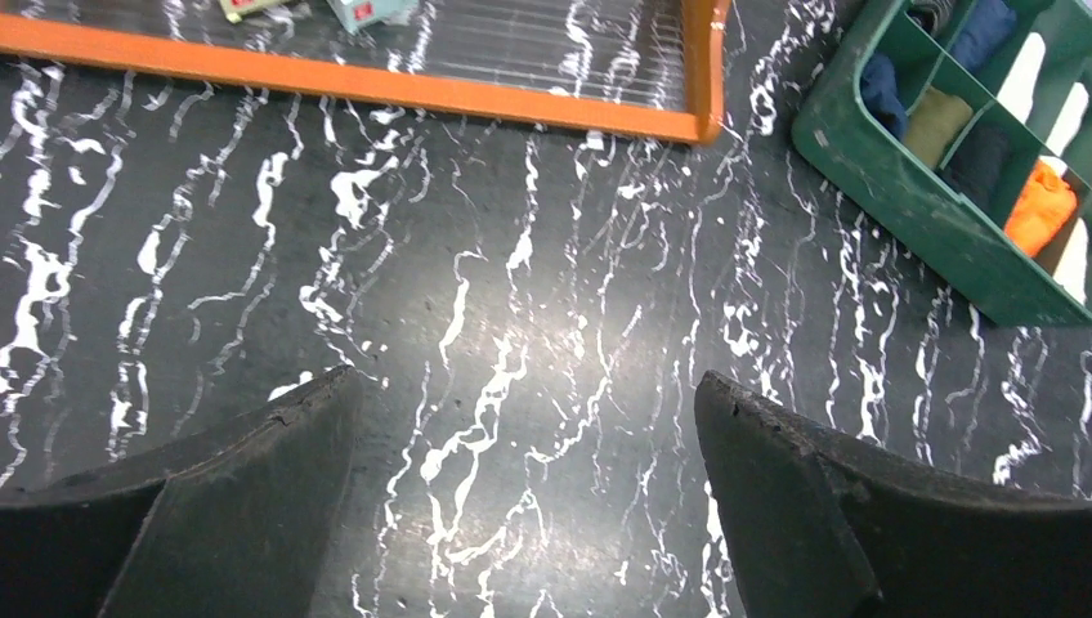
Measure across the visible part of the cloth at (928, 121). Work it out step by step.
Physical span ≈ 3.9 cm
Opposite edges: (914, 111), (953, 139)
Span in pixels = √((953 - 914)² + (139 - 111)²) = 48 px
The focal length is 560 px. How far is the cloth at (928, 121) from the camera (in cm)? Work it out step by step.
Depth = focal length × physical span / span in pixels = 560 × 3.9 / 48 = 45.5 cm
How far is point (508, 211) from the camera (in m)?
0.41
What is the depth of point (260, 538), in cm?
9.5
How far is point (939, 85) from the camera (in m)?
0.46
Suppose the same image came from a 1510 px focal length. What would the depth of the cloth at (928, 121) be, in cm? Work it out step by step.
Depth = focal length × physical span / span in pixels = 1510 × 3.9 / 48 = 122.7 cm
